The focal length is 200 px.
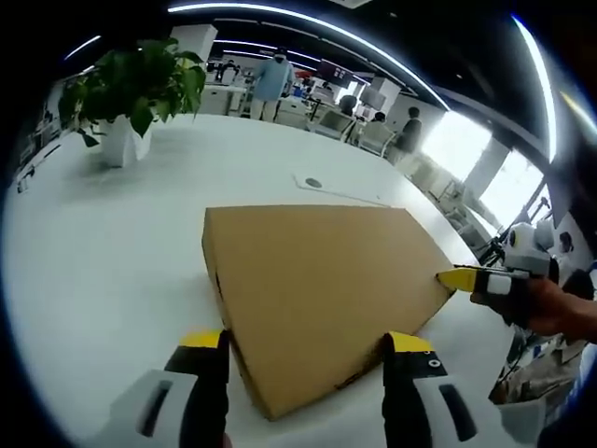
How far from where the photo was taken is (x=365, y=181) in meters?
0.607

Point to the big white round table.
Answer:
(103, 251)

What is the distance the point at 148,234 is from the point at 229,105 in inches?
124.90

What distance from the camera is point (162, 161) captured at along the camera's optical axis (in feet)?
1.068

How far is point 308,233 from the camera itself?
15.2 centimetres

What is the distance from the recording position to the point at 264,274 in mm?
114

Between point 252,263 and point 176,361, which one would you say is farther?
point 252,263

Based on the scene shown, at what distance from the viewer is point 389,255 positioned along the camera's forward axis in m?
0.174

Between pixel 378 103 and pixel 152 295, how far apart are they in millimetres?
3861

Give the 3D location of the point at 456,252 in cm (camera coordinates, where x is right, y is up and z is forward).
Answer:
(50.4, -3.2, 52.7)

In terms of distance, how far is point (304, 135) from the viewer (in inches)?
30.88

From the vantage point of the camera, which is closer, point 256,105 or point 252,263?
point 252,263

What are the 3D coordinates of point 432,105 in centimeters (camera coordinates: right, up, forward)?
(328.8, 361.8, 345.6)

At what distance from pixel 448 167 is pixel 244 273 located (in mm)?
5084

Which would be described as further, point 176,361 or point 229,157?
point 229,157

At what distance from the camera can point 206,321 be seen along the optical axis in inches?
6.64

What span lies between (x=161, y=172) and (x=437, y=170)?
4.968 meters

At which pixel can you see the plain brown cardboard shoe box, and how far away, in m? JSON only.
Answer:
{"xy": [323, 293], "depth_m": 0.119}

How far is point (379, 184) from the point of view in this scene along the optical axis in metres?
0.646
